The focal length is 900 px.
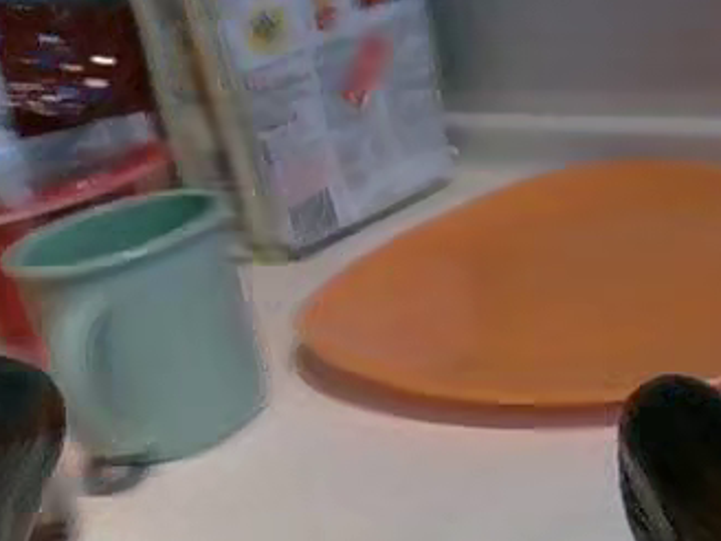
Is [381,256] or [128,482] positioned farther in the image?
[381,256]

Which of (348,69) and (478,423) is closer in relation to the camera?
(478,423)

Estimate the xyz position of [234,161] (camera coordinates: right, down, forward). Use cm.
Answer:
(-6.8, -5.8, 48.1)

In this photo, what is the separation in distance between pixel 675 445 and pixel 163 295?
23.0 centimetres

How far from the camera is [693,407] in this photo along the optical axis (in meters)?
0.09

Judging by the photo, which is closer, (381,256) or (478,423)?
(478,423)

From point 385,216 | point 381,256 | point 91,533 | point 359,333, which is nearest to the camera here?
point 91,533

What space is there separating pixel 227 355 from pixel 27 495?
0.781 ft

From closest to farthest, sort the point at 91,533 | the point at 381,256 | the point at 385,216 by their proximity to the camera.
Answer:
the point at 91,533 < the point at 381,256 < the point at 385,216

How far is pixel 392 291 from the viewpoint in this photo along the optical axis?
0.40 metres

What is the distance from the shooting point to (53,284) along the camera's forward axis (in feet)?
0.94

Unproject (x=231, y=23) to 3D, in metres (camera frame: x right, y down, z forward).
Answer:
(-0.065, -0.122, 0.449)

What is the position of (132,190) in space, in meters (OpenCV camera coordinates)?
(-0.102, -0.036, 0.396)

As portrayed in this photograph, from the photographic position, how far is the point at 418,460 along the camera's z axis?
286 mm

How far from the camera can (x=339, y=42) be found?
1.597 ft

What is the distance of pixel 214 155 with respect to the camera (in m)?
0.49

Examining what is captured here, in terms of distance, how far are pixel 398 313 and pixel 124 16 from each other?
26.0cm

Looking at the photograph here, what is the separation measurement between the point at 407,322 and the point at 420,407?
0.05 metres

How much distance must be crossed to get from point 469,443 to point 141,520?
0.359ft

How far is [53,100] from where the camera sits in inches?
19.11

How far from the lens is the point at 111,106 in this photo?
0.50 meters

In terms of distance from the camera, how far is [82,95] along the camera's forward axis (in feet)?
1.61

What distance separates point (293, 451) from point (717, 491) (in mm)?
234
